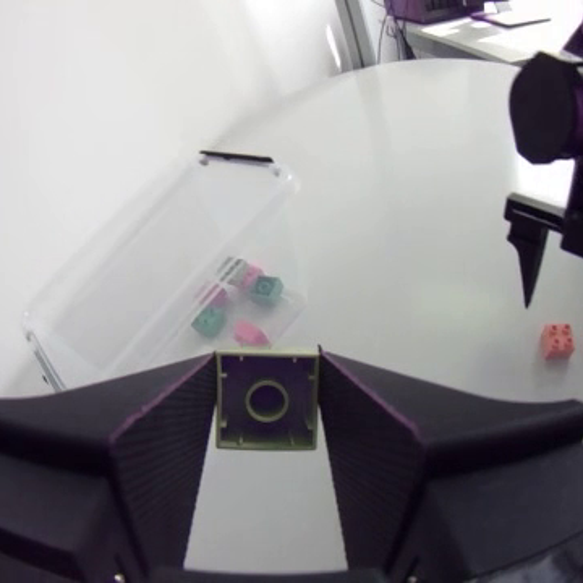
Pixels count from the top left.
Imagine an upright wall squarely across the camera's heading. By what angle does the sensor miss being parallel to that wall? about 49 degrees
